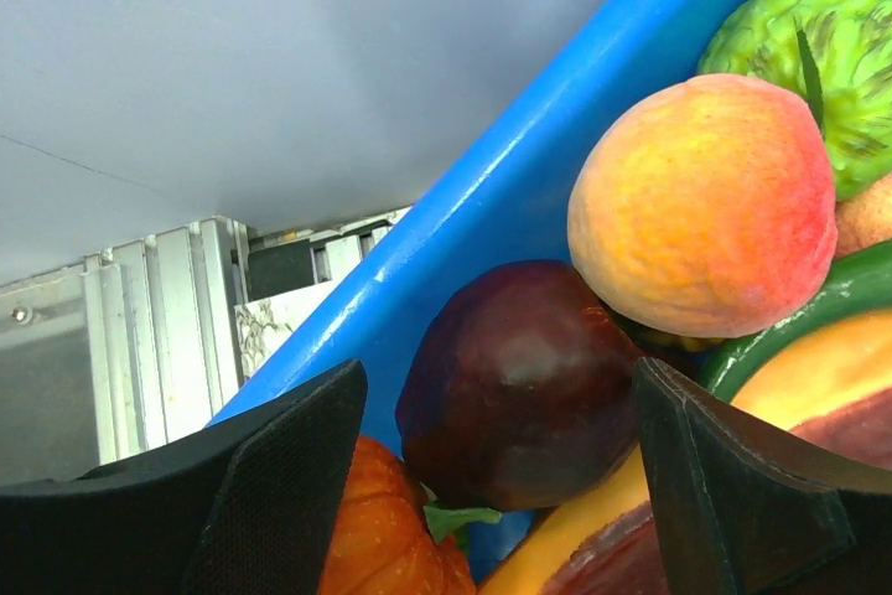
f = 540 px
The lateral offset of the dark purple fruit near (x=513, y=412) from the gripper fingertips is 0.4 cm to the right.
